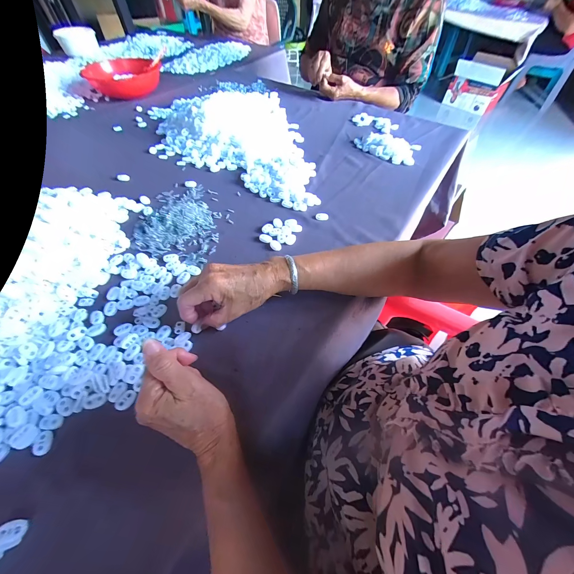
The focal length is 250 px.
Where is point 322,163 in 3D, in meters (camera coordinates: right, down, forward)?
(0.083, -0.292, 0.590)

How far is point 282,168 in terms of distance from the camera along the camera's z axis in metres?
0.54

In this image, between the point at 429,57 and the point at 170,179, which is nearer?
the point at 170,179

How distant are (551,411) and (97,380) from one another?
406 mm

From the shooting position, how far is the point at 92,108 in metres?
0.80

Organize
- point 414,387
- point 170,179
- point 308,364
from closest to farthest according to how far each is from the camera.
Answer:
point 414,387, point 308,364, point 170,179

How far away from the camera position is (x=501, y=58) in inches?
73.38

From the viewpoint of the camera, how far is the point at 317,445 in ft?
1.00

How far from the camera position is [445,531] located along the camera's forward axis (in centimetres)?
13.4

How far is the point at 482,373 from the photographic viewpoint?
0.612ft

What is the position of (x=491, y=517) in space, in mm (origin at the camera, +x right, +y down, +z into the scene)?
(104, 117, 127)

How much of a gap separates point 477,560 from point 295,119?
89.2 cm

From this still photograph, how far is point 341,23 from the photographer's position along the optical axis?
78.6 cm

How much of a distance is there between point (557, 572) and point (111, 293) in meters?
0.47

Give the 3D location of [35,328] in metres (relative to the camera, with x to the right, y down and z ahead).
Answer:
(-0.332, 0.055, 0.328)

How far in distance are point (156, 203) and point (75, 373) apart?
0.34 metres

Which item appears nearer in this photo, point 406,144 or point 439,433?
point 439,433

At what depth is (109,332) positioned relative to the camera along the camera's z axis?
13.21 inches

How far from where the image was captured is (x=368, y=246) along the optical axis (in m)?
0.35

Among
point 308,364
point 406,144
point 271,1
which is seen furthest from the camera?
point 271,1

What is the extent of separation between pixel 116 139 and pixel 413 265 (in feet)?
2.58

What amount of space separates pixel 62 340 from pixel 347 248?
1.313ft

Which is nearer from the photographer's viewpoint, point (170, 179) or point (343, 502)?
point (343, 502)
